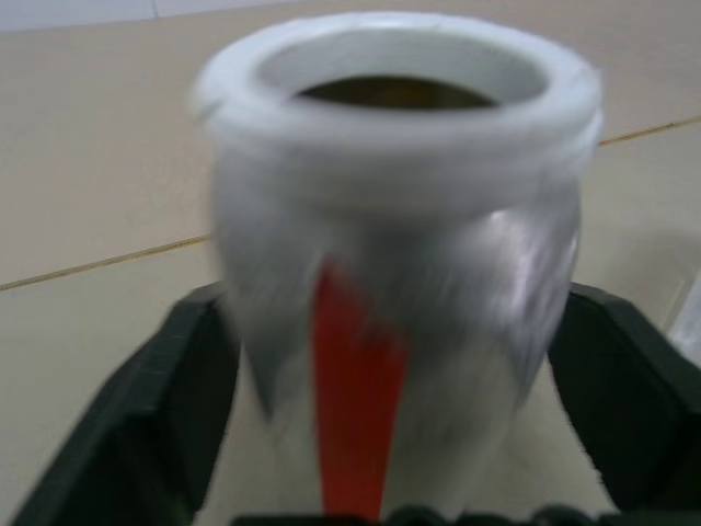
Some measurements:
<question>What distance is there between the spot at column 131, row 293 and the spot at column 108, row 292, in cm?</question>
<answer>Estimated: 0.9 cm.</answer>
<question>How much is the distance from the spot at column 36, row 300 to the spot at column 207, row 340, in cm?</question>
<answer>Looks like 12.6 cm.</answer>
<question>What's the distance from my viewpoint to the spot at column 131, row 293, in cm?</question>
<answer>Depth: 16.3 cm.</answer>
<question>Camera distance of the spot at column 207, row 340, in cm?</question>
<answer>Its depth is about 7.3 cm.</answer>
<question>The spot at column 627, row 378 vs the spot at column 696, row 130: is the first one farther from the camera?</question>
<answer>No.</answer>
<question>depth of the spot at column 36, row 300
(Unit: cm)</question>
<answer>I'd say 15.9 cm.</answer>
<question>depth of the spot at column 691, row 290
(Unit: cm)</question>
<answer>The depth is 15.5 cm.</answer>
